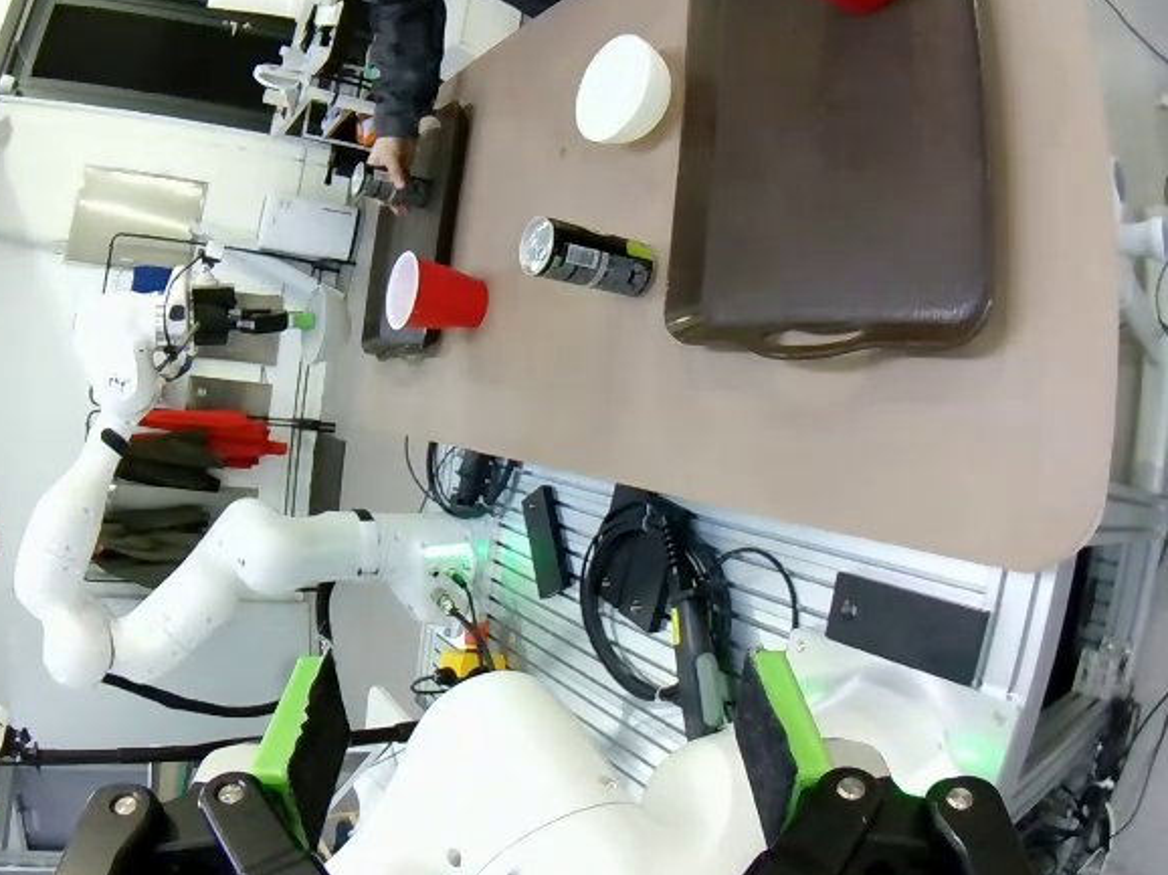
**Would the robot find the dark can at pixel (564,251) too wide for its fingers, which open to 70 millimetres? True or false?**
False

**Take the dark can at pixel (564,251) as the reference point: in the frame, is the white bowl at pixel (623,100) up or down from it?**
Up

